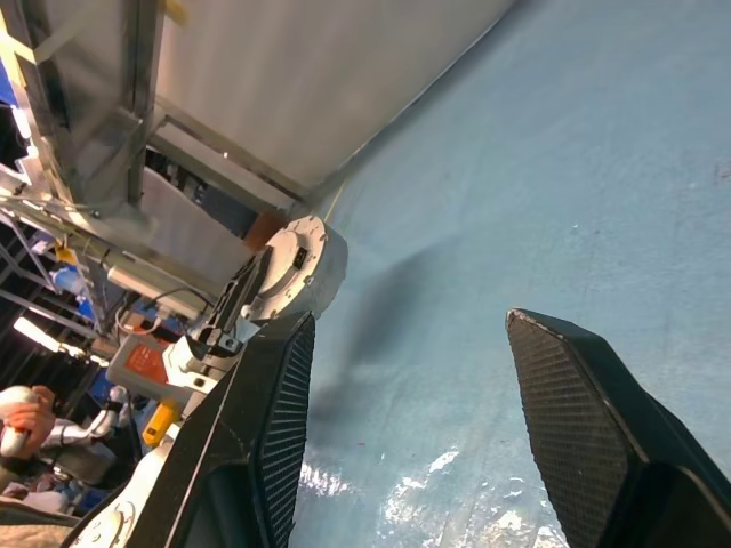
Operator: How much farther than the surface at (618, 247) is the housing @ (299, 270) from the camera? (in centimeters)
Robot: 12.5 centimeters
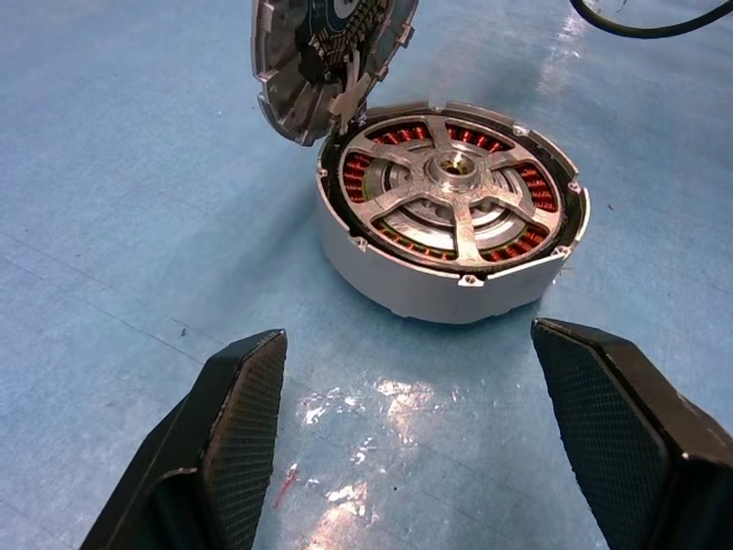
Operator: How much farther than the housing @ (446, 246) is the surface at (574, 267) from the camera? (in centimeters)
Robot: 3.8 centimeters
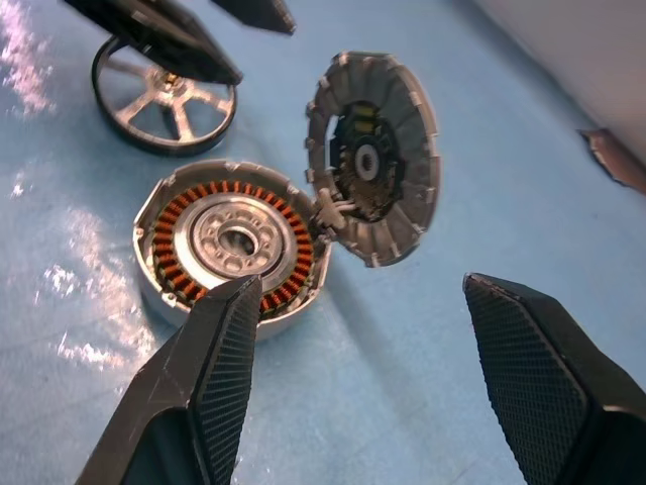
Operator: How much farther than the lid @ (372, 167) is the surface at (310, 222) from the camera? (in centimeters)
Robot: 4.6 centimeters
